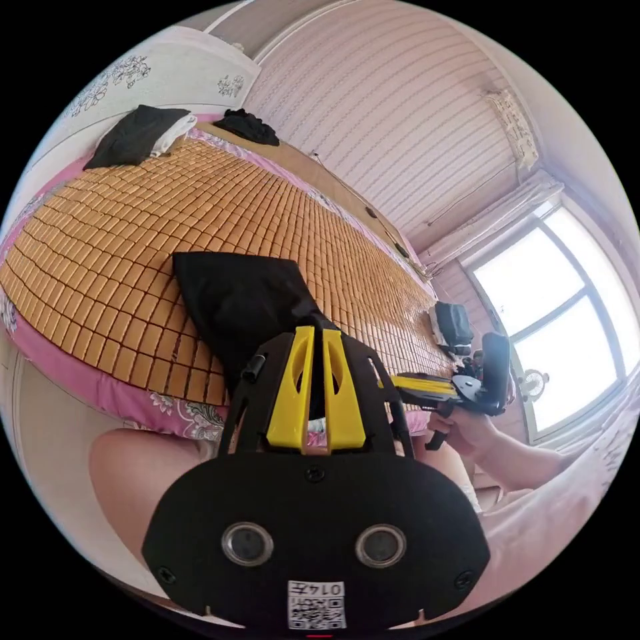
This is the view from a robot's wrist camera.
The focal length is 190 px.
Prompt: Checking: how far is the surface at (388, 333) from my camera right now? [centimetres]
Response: 55.2

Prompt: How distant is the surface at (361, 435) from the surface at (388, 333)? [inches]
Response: 20.7

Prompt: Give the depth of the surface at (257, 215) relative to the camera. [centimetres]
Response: 40.7

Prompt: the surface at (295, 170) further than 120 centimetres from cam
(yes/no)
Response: no

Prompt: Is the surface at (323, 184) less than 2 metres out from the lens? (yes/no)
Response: yes

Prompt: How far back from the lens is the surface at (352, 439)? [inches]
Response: 2.4

